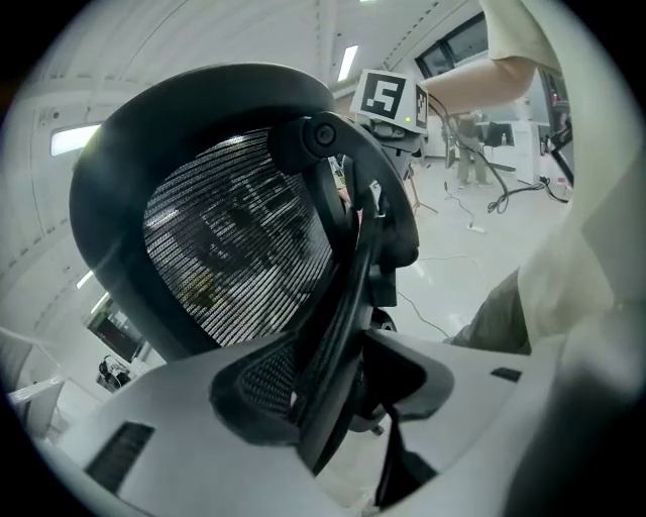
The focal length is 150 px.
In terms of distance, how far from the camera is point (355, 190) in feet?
0.811

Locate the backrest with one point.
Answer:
(233,252)
